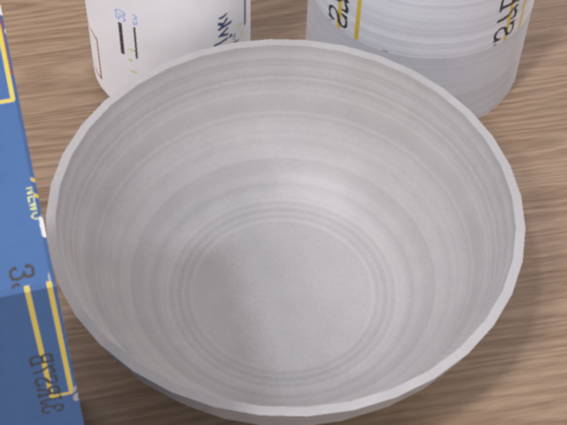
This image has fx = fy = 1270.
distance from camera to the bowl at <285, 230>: 46.1 centimeters
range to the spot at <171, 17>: 45.0 centimeters
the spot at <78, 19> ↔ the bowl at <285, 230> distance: 14.3 centimeters
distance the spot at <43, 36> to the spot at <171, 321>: 15.6 centimeters
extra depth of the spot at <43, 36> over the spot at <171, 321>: 9.2 centimeters
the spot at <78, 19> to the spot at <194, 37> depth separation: 7.1 centimeters
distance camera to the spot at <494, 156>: 42.2 centimeters
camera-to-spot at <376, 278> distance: 44.8 centimeters
